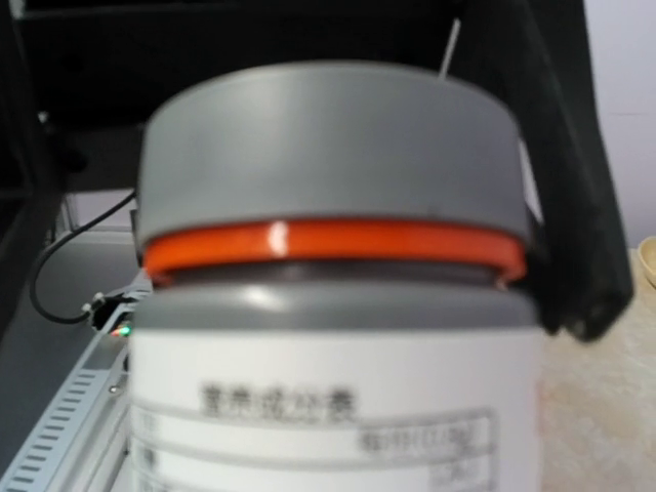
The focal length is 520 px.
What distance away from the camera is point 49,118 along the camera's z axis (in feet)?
0.378

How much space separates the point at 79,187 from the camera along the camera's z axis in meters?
0.125

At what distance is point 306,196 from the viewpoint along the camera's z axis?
0.146ft

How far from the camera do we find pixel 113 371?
1.445 feet

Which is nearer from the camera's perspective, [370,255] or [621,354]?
[370,255]

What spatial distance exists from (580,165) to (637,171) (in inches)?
28.07

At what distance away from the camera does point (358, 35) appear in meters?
0.114

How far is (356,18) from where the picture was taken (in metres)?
0.109

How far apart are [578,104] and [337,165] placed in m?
0.058

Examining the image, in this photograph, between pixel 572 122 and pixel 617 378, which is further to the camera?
pixel 617 378

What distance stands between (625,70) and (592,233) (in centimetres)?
67.3

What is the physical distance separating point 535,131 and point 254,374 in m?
0.069

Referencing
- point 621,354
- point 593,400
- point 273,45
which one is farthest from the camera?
point 621,354

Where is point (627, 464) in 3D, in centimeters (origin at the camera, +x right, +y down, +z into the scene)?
(22.6, 16.2, 33.7)

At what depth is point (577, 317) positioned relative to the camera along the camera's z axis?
7.8 centimetres

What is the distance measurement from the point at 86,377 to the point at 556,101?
1.488 ft

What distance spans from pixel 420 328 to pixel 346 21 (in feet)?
0.287

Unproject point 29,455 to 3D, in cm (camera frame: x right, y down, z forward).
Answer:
(-22.2, 15.8, 34.8)

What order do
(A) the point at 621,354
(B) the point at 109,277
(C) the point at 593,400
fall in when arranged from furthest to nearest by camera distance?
1. (B) the point at 109,277
2. (A) the point at 621,354
3. (C) the point at 593,400

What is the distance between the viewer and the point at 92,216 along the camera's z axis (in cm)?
73.8

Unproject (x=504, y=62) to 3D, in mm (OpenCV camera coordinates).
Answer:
(36, -36, 96)

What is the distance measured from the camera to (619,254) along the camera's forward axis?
7.2cm
